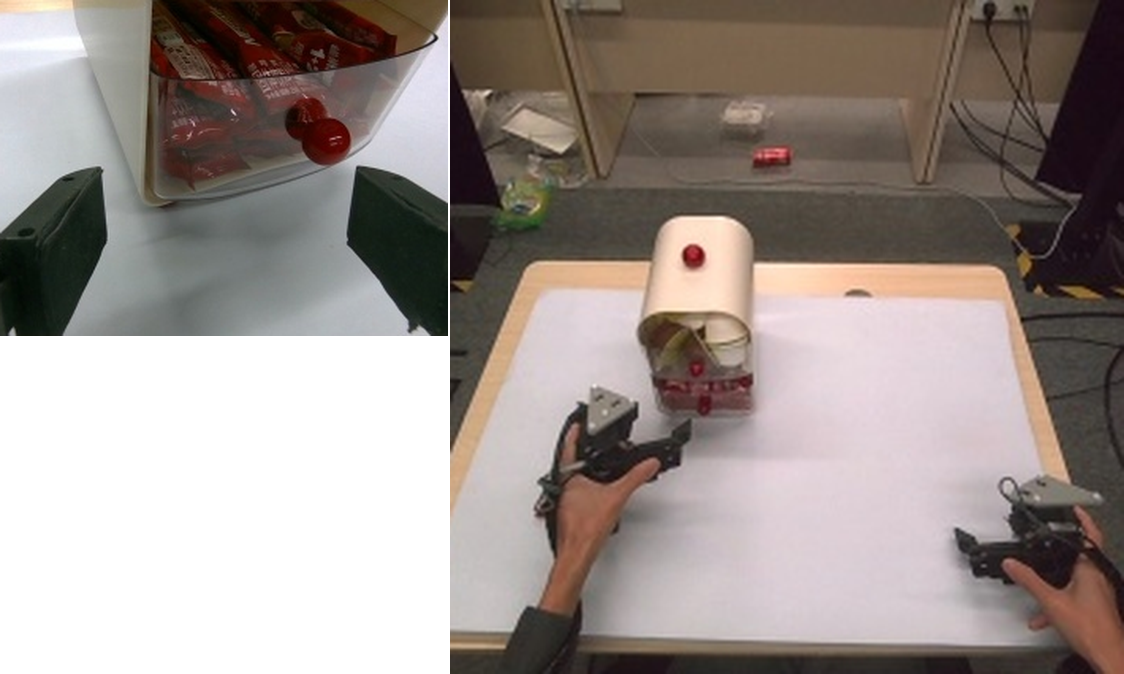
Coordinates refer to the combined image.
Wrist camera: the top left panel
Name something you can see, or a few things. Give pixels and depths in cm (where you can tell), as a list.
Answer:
- clear drawer (285, 107)
- red knob (325, 140): 12.4 cm

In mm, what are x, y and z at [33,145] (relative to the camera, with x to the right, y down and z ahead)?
(-102, -12, 178)

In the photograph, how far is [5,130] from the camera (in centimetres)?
18.2

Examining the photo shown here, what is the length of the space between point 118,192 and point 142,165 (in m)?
0.048

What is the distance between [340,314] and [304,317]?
0.052 ft

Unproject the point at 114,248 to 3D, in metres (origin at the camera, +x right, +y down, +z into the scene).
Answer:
(-0.047, 0.035, 0.147)

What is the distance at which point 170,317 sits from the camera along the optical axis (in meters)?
0.132

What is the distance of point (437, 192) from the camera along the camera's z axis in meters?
0.203

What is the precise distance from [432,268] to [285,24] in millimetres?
132

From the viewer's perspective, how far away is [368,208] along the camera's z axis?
92 millimetres

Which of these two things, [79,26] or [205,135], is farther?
[79,26]

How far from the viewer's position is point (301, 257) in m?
0.159

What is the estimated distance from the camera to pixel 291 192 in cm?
18.5

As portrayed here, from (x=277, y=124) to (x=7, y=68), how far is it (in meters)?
0.191

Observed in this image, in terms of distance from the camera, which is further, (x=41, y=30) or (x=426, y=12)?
(x=41, y=30)

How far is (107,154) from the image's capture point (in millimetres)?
182

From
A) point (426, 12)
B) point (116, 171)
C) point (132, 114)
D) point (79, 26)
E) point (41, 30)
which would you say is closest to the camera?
point (132, 114)

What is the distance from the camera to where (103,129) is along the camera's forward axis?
0.638ft
